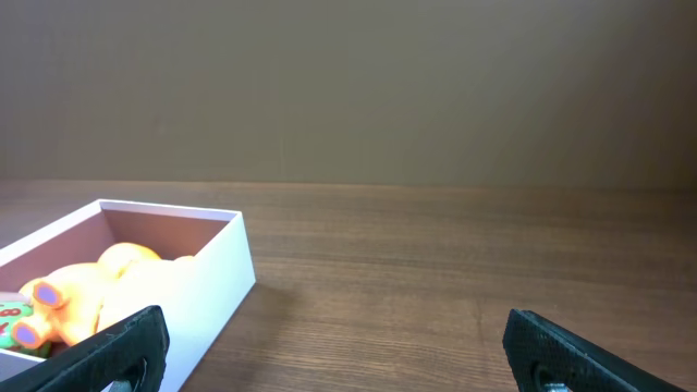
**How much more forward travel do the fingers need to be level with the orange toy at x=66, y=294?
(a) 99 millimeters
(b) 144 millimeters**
b

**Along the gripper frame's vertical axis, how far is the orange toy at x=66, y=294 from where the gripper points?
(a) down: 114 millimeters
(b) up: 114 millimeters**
a

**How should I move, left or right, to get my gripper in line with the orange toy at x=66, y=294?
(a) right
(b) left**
b

